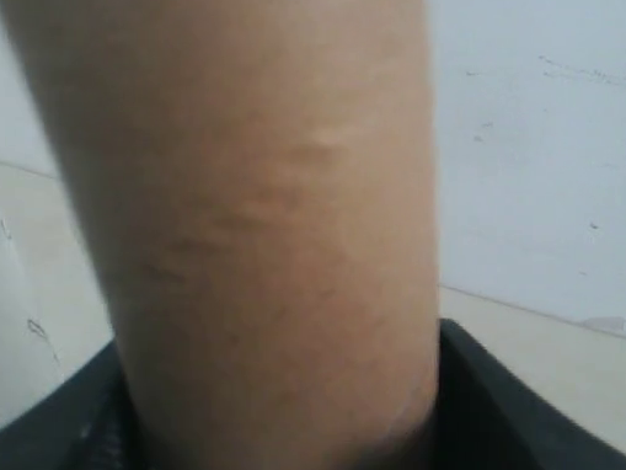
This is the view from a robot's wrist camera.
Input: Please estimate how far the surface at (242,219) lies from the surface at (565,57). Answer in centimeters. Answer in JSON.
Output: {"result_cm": 27.9}
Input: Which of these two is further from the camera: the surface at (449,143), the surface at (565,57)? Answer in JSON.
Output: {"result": "surface at (449,143)"}
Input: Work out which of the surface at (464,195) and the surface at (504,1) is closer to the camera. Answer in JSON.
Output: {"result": "surface at (504,1)"}
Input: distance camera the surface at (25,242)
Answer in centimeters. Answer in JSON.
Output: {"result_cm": 53.5}
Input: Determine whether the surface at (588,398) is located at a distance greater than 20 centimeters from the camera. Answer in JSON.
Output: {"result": false}
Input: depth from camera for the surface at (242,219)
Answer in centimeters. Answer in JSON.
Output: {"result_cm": 7.5}
